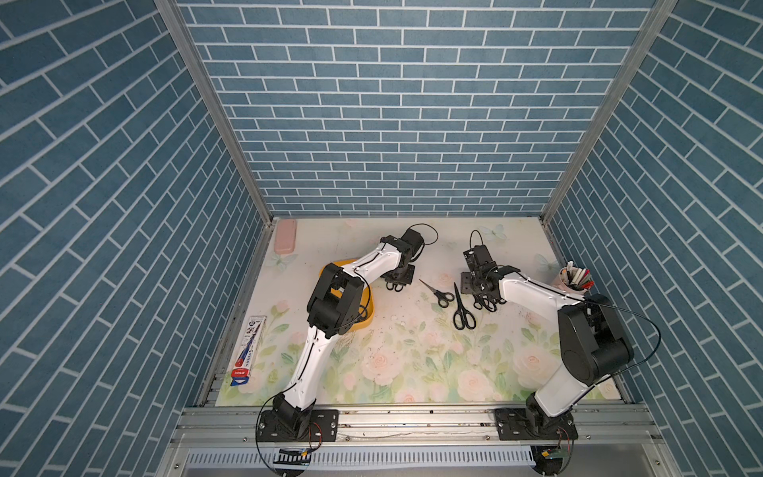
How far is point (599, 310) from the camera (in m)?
0.492
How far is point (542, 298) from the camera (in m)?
0.559
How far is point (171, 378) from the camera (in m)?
0.732
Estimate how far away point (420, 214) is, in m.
1.264
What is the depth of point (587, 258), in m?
1.019
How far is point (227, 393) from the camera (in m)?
0.804
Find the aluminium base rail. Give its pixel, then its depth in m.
(460, 442), 0.732 m
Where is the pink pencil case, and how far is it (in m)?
(285, 237), 1.136 m
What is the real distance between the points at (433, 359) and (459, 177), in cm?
65.7
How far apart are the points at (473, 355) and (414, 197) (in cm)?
63.4
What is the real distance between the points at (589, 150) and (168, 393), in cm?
143.2
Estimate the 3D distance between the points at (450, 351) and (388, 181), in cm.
64.8
